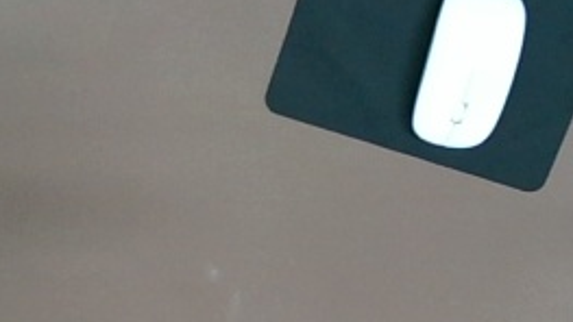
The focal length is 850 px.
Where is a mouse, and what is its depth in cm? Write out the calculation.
Position in the image: (482, 22)
Edge pixels: (427, 53), (513, 76)
Size in the image = √((513 − 427)² + (76 − 53)²) = 89 px
Actual size ≈ 6.0 cm
Distance = focal length × actual size ÷ size in the image = 850 × 6.0 ÷ 89 = 57.3 cm
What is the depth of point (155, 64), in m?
0.555
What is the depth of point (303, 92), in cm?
56.7
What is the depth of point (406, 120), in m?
0.576
